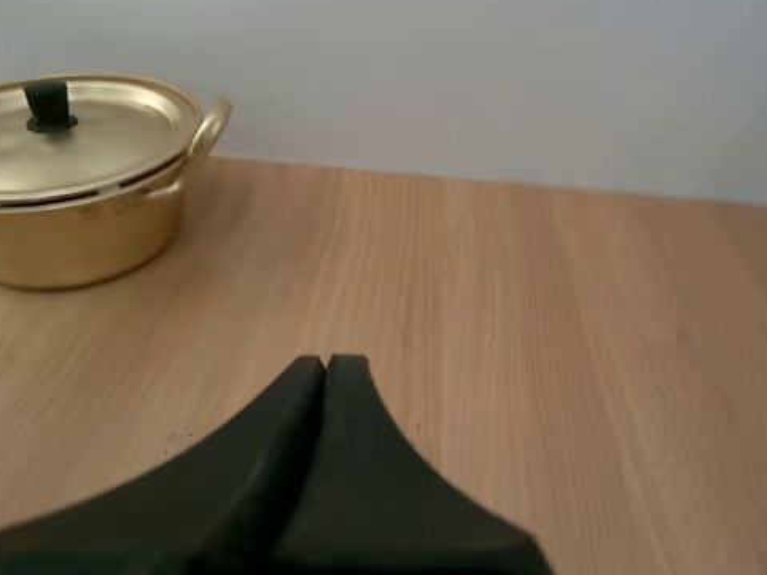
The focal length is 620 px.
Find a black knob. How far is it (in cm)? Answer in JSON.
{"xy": [48, 94], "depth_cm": 35.0}
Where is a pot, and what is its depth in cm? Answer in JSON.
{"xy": [54, 176], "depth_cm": 32.2}
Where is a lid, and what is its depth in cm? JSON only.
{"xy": [48, 139], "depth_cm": 34.9}
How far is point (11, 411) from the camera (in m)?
0.28
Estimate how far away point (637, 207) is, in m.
0.48
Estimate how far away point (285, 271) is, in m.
0.38
